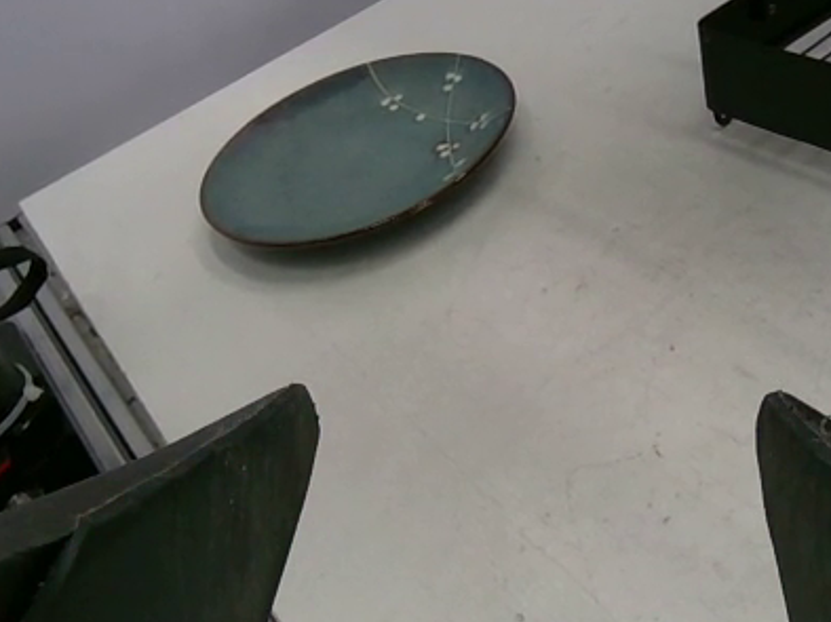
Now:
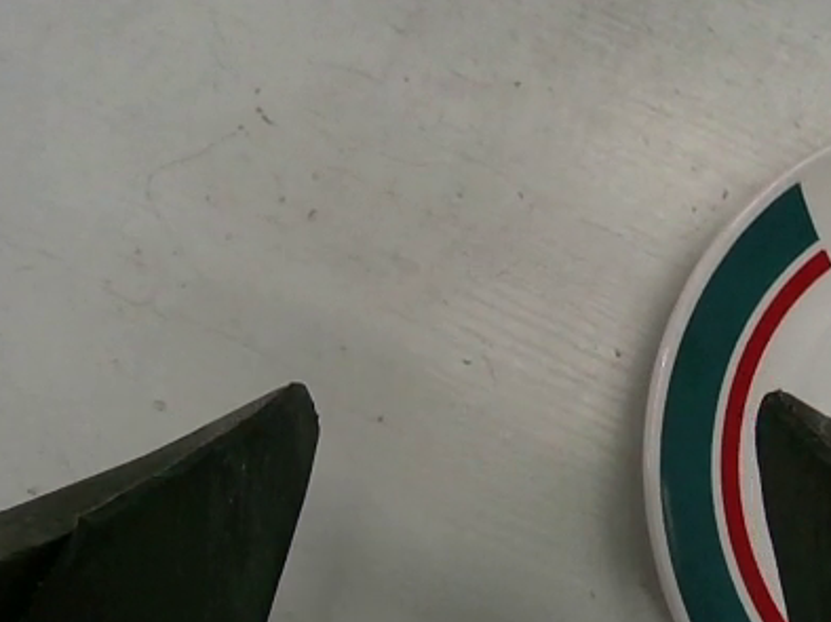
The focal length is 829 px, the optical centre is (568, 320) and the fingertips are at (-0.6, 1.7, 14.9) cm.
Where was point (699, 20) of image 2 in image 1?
out of view
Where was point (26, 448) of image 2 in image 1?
[432, 618]
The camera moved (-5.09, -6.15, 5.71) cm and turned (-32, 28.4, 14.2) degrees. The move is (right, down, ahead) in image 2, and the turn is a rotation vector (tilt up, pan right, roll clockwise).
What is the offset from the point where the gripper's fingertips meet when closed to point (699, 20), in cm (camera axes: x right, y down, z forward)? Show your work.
Match in image 1: out of view, so can't triangulate
Estimated depth ≈ 25.9 cm
Right of the camera = (x - centre x) × depth / focal length = (699 - 568) × 25.9 / 829 = 4.1 cm
Down from the camera = (y - centre y) × depth / focal length = (20 - 320) × 25.9 / 829 = -9.4 cm
Offset = (right, down, depth) - fingertips = (4.1, -9.4, 25.9) - (-0.6, 1.7, 14.9) = (4.7, -11.1, 11.0) cm
Between the fingers? no
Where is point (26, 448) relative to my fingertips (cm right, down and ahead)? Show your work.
Match in image 1: (432, 618)
Lens distortion: small
Corrected for the turn = (432, 618) rotated by (32, -28.4, -14.2) degrees = (-19, 234)
Disparity in y = 234 - 448 = -214 px
Pixels from centre = 234 - 320 = -86 px
Depth = (focal length × move down - pixels from centre × move ahead) / disparity = (829 × (-6.15) - (-86) × 5.71) / (-214) = (-5098.35 - (-491.06)) / (-214) = -4607.29 / (-214) = 21.5 cm
Right of the camera ≈ -14.3 cm
Down from the camera ≈ 3.4 cm
Offset = (right, down, depth) - fingertips = (-14.3, 3.4, 21.5) - (-0.6, 1.7, 14.9) = (-13.7, 1.7, 6.6) cm
Between the fingers? no
